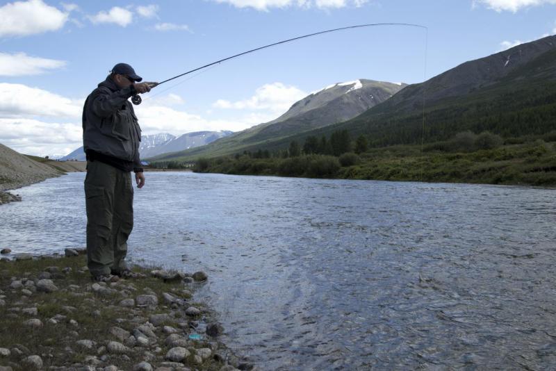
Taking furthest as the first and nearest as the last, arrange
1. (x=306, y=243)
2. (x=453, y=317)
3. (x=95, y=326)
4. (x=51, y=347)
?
(x=306, y=243)
(x=453, y=317)
(x=95, y=326)
(x=51, y=347)

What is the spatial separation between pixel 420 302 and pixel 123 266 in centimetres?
483

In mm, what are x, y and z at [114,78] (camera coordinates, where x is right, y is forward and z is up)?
(-2497, 6605, 1627)

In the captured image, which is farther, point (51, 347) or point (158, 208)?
point (158, 208)

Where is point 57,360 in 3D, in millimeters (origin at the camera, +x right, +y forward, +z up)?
(-1931, 3789, -1529)

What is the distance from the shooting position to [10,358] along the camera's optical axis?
3.60 meters

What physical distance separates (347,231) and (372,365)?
942cm

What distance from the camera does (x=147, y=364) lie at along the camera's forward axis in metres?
3.89

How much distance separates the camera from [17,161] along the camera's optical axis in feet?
197

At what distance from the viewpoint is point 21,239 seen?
38.5 feet

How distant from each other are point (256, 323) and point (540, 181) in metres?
36.8

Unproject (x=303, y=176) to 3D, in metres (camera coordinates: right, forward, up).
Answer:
(4.33, 74.00, 1.60)

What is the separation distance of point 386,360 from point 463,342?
1.10m

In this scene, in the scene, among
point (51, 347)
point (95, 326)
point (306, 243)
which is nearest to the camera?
point (51, 347)

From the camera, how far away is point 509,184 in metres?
37.5

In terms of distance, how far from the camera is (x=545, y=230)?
42.6 feet

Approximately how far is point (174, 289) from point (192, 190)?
32.1 meters

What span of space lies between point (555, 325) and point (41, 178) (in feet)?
212

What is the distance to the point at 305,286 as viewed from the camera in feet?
25.1

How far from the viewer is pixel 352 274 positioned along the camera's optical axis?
8398 millimetres

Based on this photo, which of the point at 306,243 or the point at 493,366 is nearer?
the point at 493,366

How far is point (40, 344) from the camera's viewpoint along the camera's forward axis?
13.3 feet
